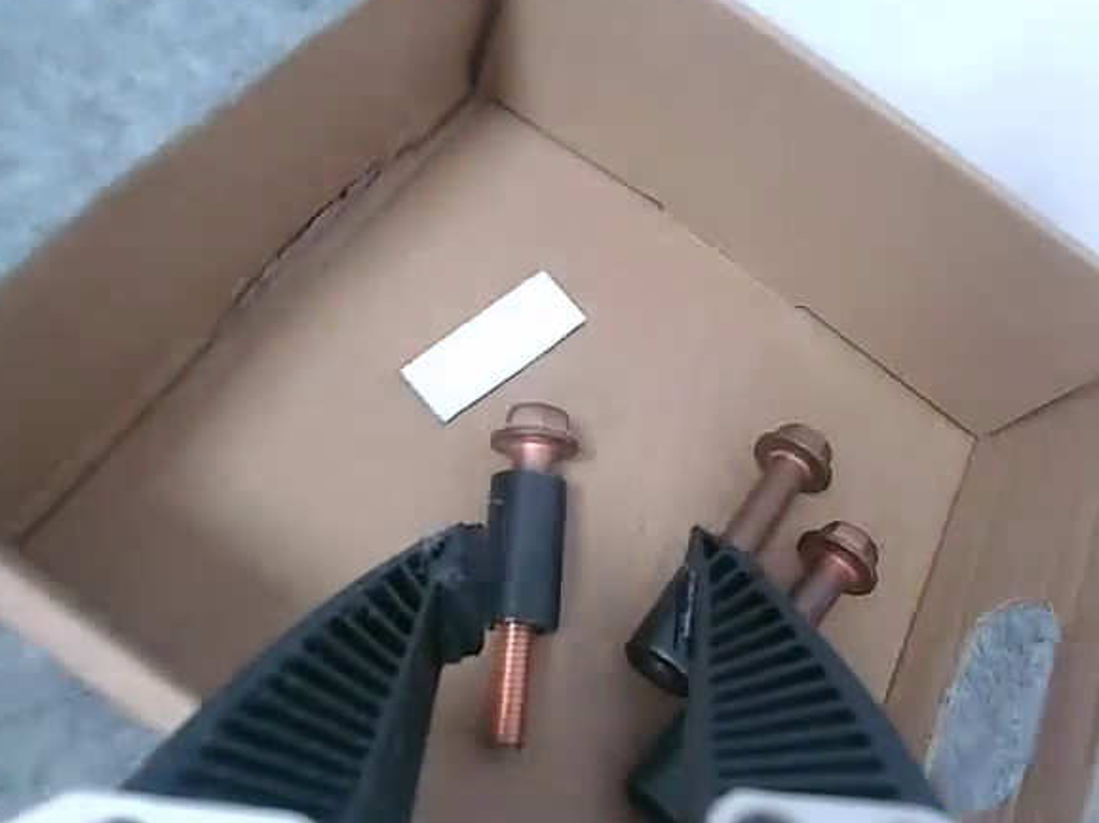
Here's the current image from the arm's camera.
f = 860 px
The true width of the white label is 0.7in.
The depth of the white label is 8.5in.
